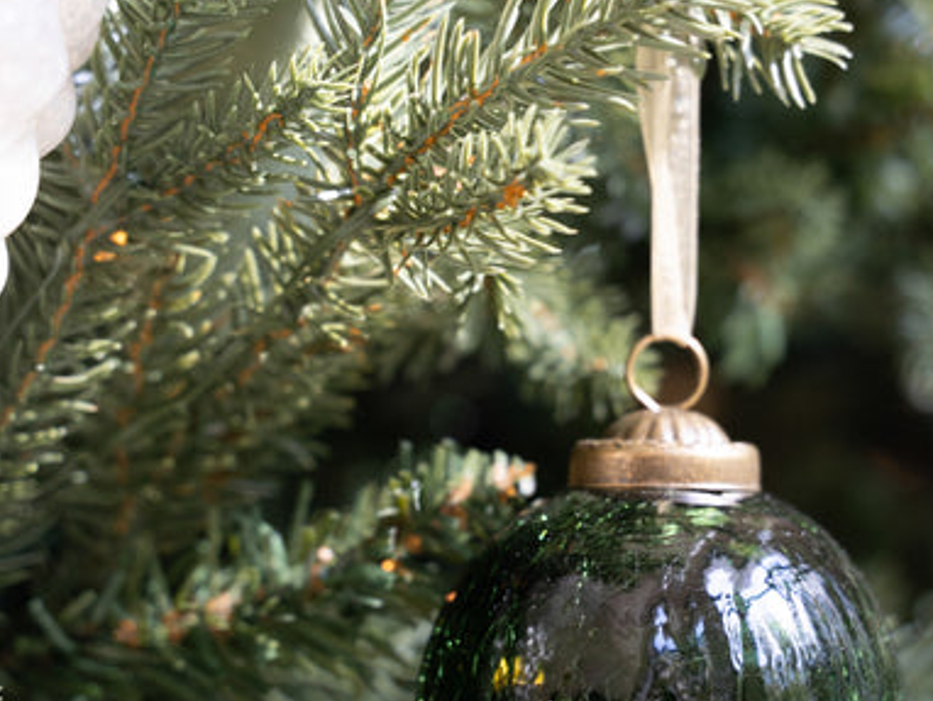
- the gold metal ornament cap at <665, 443> breadth (inches): 1
- the gold metal ornament cap at <665, 443> distance from the pale ribbon loop at <672, 145> (inches): 2
